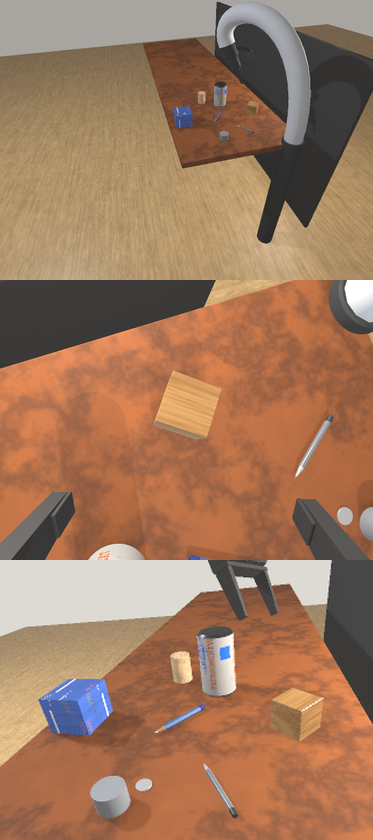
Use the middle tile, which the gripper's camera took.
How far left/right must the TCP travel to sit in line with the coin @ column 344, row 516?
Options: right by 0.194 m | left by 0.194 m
right by 0.194 m
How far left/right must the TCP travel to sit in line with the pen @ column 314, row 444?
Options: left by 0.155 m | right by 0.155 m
right by 0.155 m
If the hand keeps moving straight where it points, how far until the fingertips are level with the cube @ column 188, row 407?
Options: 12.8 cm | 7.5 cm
12.8 cm
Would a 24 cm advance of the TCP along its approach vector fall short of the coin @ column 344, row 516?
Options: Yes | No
No
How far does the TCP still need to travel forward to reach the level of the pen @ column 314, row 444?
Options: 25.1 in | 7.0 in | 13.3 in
7.0 in
